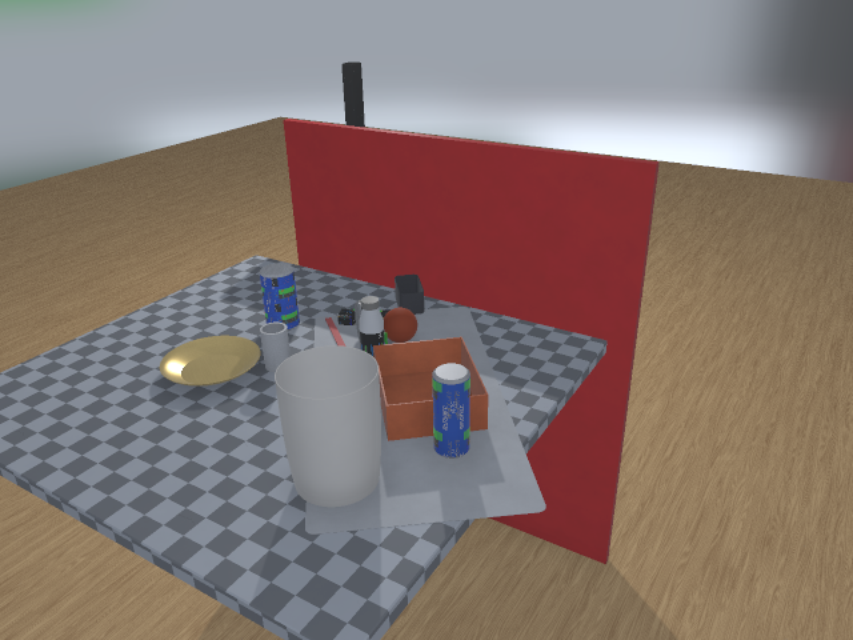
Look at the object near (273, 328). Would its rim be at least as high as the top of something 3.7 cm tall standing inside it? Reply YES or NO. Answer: YES
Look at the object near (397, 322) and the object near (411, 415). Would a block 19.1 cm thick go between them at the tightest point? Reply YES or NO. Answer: NO
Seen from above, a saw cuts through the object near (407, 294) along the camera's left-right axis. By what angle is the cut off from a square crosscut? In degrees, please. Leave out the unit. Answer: 9
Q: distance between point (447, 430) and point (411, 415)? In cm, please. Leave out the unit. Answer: 7.6
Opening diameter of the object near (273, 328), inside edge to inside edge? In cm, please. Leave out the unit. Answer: 3.9
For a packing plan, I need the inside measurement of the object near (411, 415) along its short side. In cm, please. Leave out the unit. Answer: 15.0
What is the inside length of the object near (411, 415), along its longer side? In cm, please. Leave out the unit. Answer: 18.3
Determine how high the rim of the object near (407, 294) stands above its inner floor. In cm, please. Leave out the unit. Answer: 4.6
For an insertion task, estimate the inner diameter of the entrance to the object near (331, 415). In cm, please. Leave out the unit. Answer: 13.1
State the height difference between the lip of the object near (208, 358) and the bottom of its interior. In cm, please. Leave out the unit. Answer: 2.0
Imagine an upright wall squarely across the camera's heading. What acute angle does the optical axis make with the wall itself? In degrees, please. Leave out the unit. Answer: 63
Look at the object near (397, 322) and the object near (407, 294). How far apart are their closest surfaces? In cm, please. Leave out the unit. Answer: 7.6
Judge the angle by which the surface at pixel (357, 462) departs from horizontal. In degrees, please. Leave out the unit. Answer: 87
